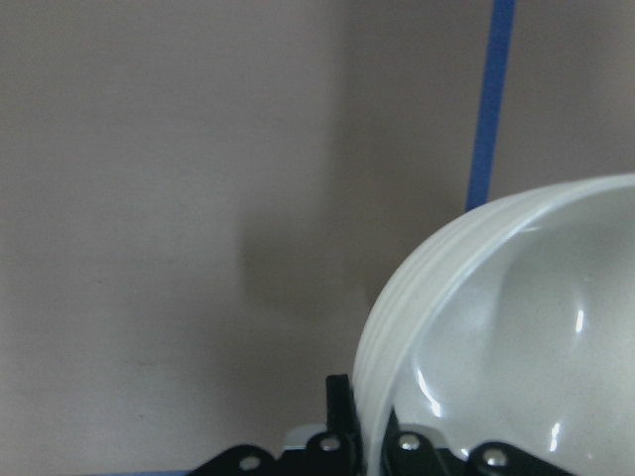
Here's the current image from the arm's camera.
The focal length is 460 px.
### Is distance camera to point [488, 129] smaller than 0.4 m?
yes

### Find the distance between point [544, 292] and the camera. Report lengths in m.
Roughly 0.192 m.

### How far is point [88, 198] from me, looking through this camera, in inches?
7.5 in.

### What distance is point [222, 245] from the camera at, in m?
I'd say 0.202 m.

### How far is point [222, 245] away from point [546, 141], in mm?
154 mm

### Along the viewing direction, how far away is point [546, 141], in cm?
Somewhere near 21.0 cm.

